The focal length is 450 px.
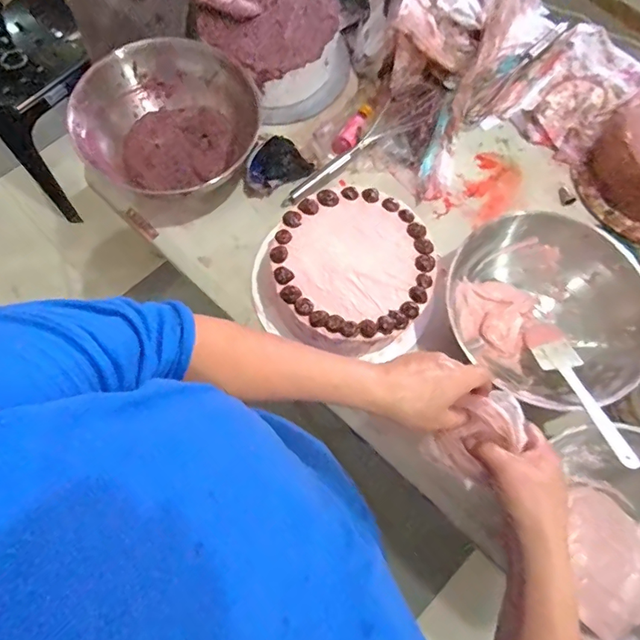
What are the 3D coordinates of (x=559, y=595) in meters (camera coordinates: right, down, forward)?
(0.170, 0.196, 0.334)

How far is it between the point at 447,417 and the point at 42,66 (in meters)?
1.276

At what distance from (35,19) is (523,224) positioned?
1.226 metres

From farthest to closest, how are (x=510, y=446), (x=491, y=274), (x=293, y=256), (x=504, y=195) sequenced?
(x=504, y=195), (x=491, y=274), (x=293, y=256), (x=510, y=446)

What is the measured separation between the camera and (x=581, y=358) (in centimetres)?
58.7

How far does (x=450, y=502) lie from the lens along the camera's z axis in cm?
54.7

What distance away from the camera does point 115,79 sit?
60.6 centimetres

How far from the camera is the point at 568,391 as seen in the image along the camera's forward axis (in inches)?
22.34

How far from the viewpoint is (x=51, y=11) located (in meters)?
1.052

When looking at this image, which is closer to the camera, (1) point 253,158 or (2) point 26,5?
(1) point 253,158

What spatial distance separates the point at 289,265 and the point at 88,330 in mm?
302

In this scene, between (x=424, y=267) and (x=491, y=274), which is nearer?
(x=424, y=267)

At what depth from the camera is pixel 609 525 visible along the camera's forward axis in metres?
0.547

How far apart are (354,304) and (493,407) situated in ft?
0.618

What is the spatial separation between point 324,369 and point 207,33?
1.766 feet

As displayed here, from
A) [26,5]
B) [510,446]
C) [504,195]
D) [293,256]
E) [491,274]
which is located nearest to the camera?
[510,446]

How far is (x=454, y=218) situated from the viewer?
67.4 centimetres

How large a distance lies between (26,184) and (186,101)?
3.326 ft

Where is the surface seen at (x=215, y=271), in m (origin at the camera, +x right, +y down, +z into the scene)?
(-0.143, -0.067, 0.608)

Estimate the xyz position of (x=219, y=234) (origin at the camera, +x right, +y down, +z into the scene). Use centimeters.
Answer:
(-14.3, -12.1, 63.0)

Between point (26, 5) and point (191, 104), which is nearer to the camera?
point (191, 104)

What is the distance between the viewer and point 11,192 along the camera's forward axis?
136.3 cm

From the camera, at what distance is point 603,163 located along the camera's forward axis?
0.656 metres
